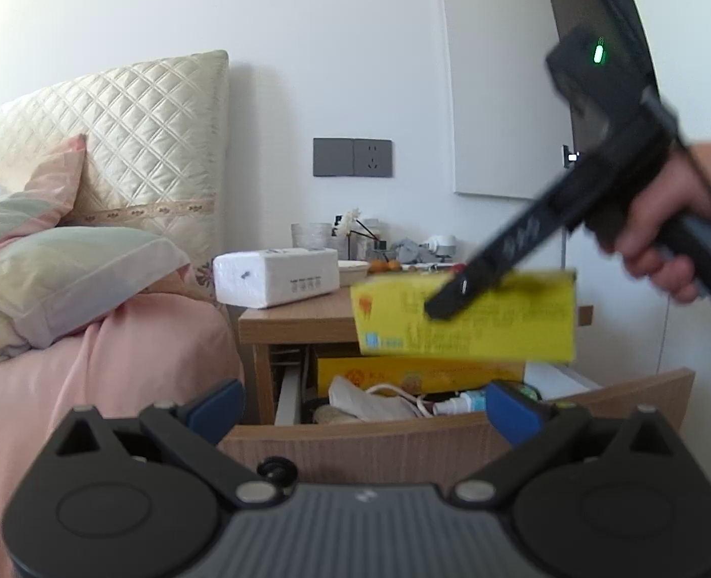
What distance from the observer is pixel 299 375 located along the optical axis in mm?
415

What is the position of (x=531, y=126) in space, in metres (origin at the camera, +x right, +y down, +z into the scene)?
(0.438, -0.411, 0.798)

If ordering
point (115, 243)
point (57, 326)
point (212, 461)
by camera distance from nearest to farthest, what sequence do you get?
point (212, 461) < point (57, 326) < point (115, 243)

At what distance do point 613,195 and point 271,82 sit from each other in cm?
77.8

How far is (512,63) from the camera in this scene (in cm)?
76.5

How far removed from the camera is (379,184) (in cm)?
80.4

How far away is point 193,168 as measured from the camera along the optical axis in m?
0.620

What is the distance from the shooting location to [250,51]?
2.335ft

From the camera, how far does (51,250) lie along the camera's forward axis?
1.012ft

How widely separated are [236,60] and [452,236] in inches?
25.33

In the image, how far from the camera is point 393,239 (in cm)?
82.7

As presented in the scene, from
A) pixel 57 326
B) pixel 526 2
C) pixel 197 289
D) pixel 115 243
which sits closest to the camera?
pixel 57 326

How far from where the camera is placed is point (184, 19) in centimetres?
66.5

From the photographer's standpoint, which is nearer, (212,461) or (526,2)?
(212,461)

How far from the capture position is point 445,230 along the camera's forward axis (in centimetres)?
84.0

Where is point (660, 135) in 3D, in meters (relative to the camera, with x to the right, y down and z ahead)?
(0.146, -0.076, 0.123)

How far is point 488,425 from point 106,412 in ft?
0.895

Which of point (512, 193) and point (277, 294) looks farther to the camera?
point (512, 193)

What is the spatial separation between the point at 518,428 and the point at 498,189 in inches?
32.19

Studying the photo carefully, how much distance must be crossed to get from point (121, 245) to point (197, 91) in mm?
393

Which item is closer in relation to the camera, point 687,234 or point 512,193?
point 687,234

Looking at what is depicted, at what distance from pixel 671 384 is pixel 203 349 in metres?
0.523

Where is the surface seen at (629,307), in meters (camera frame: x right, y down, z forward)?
(0.591, 0.038, 0.647)
